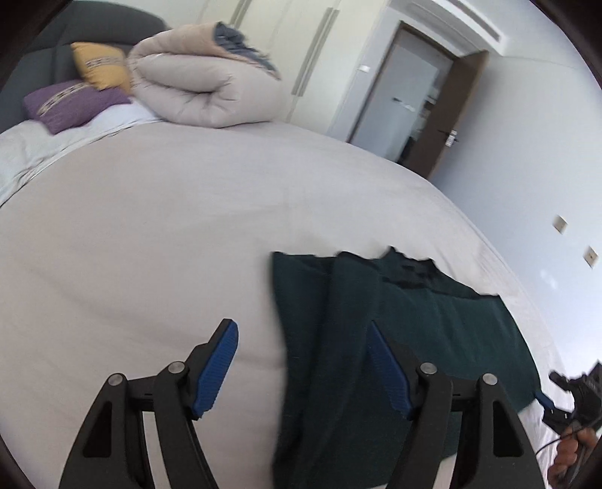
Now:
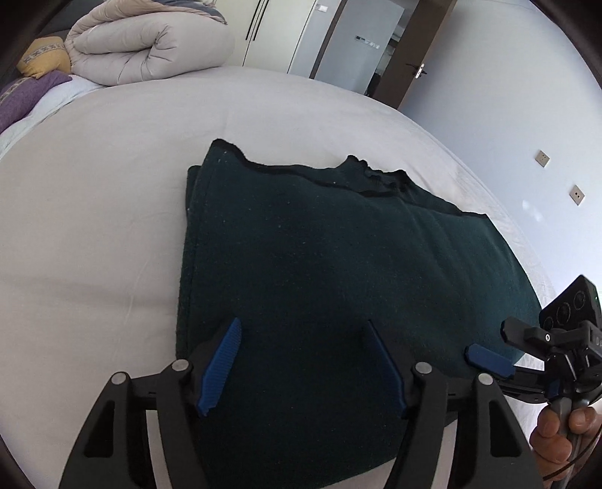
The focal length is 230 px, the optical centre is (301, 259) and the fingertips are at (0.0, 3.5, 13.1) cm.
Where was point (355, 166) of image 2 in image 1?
[394, 258]
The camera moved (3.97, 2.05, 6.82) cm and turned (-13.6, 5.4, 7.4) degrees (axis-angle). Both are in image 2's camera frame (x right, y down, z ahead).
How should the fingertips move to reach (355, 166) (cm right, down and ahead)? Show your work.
Same point in image 1: (394, 258)
Lens distortion: too large to triangulate
Depth ≈ 29.5 cm
Right of the camera ≈ 7.6 cm
Down from the camera ≈ -12.8 cm
Offset = (right, down, depth) − fingertips = (7.6, -12.8, 29.5) − (0.0, 3.5, 13.1) = (7.6, -16.3, 16.4) cm
Between the fingers? no
